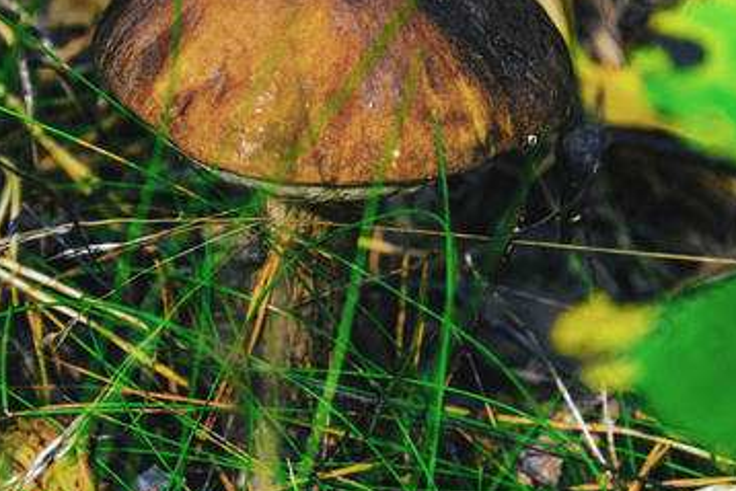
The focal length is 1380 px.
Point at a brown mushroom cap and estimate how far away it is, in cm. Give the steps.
Pixel: (332, 50)
Opposite edges: (97, 33), (570, 70)
Span in the image = √((570 - 97)² + (70 - 33)²) = 474 px
Actual span ≈ 7.5 cm
Depth = focal length · actual span / span in the image = 1380 · 7.5 / 474 = 21.8 cm
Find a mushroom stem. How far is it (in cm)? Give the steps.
Pixel: (307, 278)
Opposite edges: (280, 399), (321, 204)
Span in the image = √((321 - 280)² + (399 - 204)²) = 199 px
Actual span ≈ 3.7 cm
Depth = focal length · actual span / span in the image = 1380 · 3.7 / 199 = 25.7 cm
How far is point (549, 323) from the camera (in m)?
0.290
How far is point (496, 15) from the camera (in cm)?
23.2
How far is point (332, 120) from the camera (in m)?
0.212
